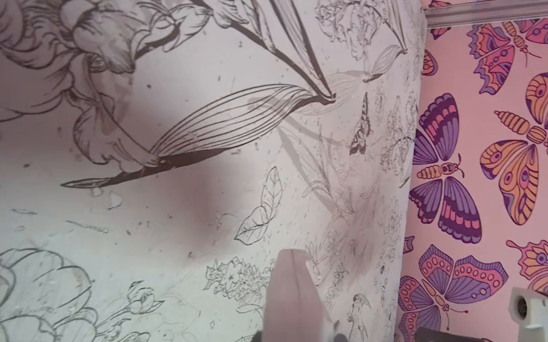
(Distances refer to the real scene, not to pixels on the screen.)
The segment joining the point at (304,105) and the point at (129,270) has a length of 19.3 centimetres.
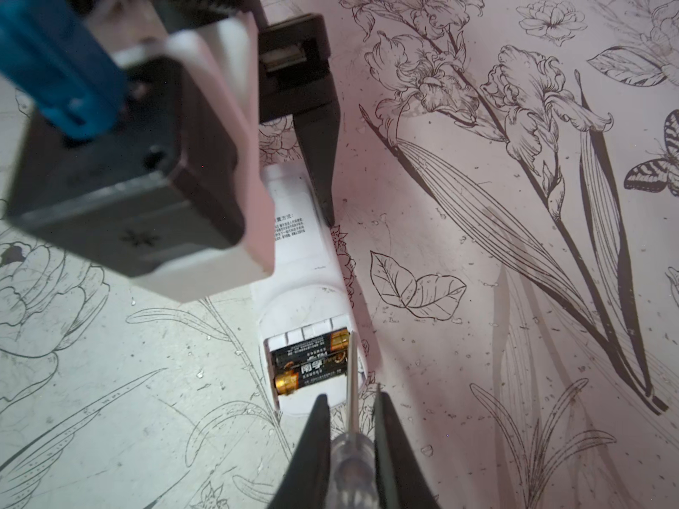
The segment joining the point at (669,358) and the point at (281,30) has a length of 27.5 centimetres.
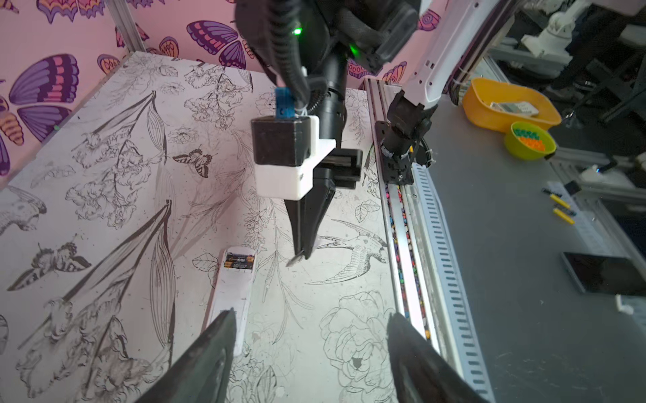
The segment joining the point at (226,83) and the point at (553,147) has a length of 88.1 centimetres.
